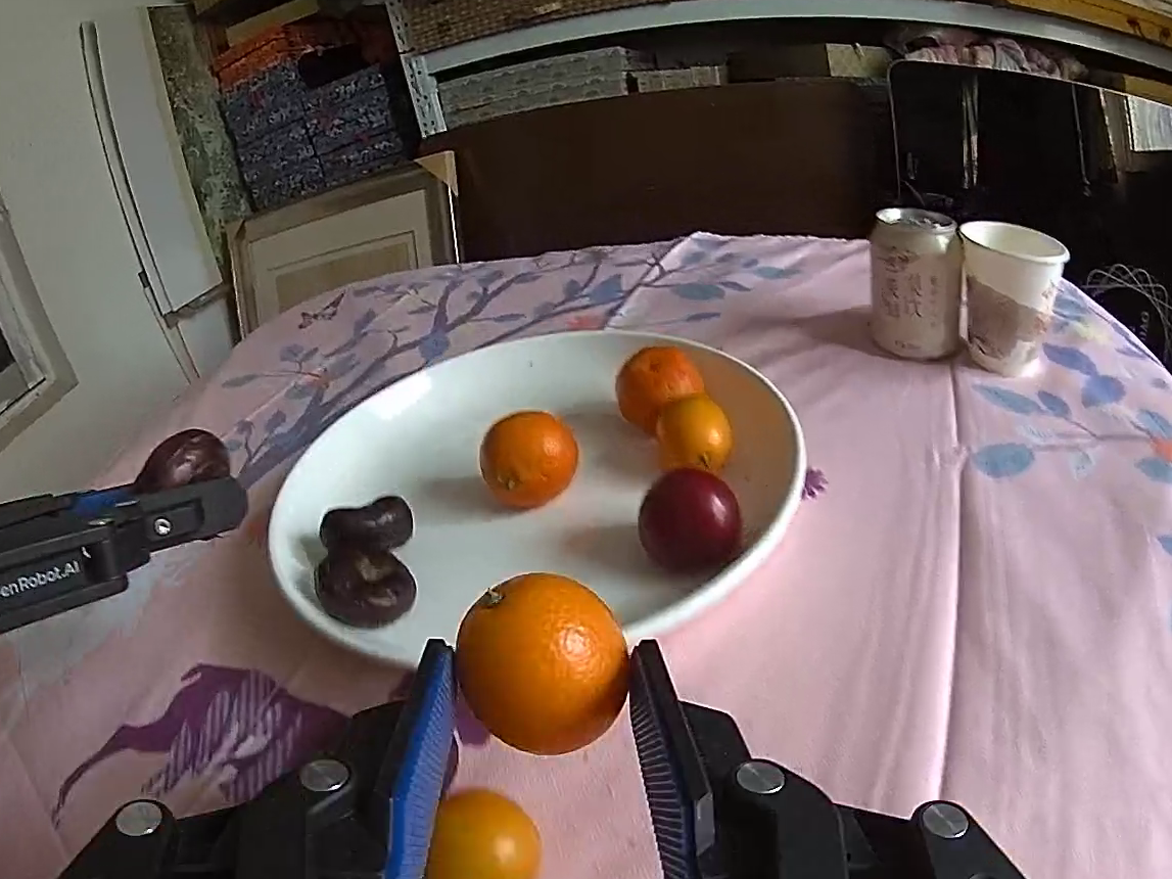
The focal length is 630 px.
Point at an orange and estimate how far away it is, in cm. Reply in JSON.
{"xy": [537, 649], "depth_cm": 11.4}
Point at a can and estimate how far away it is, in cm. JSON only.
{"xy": [911, 247], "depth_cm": 31.1}
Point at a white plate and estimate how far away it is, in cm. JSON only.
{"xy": [413, 436], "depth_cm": 36.9}
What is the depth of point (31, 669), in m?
0.282
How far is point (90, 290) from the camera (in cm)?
108.1
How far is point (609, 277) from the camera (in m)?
0.530
